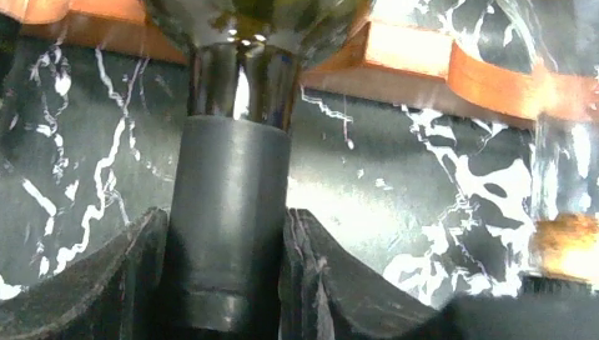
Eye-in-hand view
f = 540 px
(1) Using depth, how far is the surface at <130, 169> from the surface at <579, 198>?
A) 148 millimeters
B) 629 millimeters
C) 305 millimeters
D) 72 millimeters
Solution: A
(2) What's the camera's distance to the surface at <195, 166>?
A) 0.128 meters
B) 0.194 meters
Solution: A
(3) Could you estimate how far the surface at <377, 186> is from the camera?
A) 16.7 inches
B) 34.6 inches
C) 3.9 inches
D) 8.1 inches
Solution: D
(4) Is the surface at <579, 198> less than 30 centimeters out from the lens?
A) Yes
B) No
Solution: A
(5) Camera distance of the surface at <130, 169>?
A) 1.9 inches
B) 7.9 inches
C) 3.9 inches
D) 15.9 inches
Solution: B
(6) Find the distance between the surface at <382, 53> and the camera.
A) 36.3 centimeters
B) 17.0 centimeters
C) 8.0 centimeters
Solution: B
